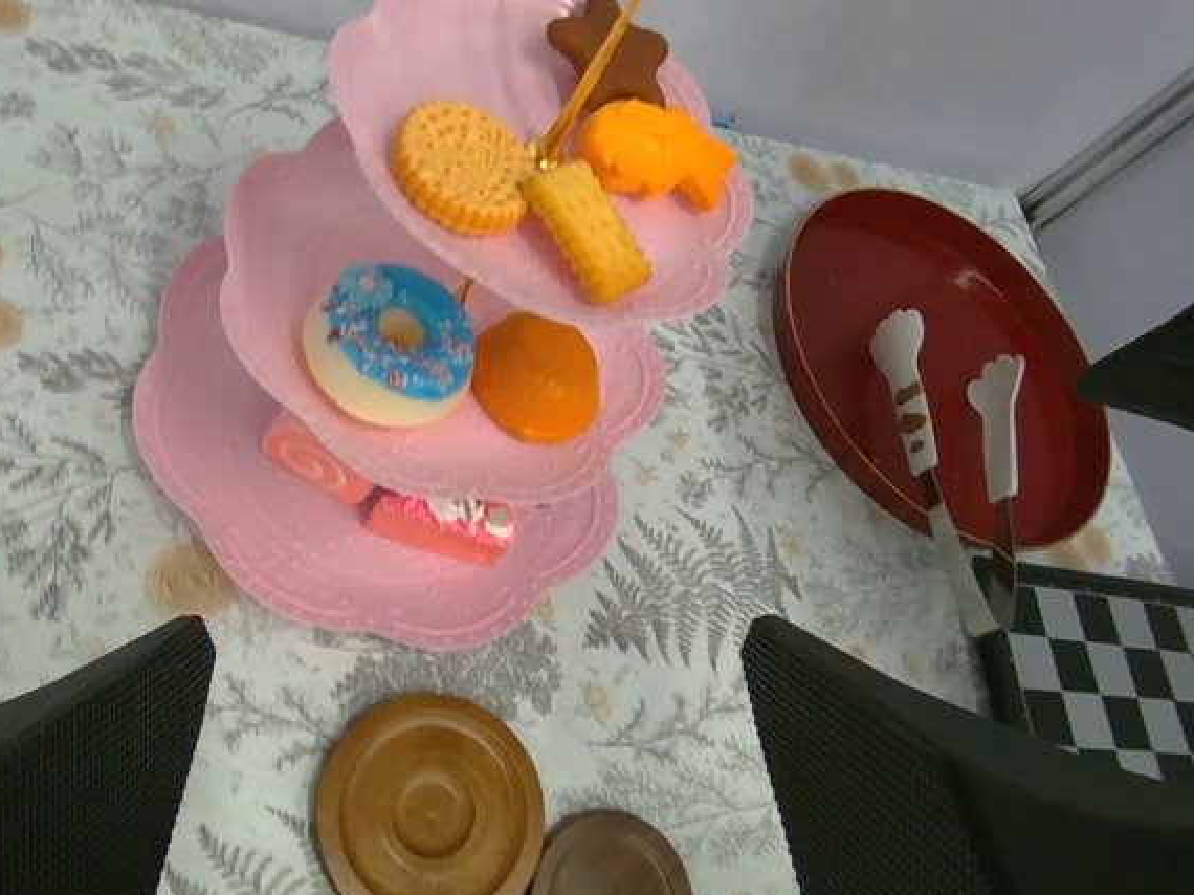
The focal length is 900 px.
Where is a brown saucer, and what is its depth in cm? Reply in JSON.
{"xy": [432, 801], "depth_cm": 41.8}
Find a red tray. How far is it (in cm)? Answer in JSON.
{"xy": [887, 252], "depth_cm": 71.2}
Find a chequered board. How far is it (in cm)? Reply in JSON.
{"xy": [1153, 671], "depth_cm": 61.4}
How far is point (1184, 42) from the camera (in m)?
0.696
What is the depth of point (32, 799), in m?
0.090
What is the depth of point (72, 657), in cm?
39.1
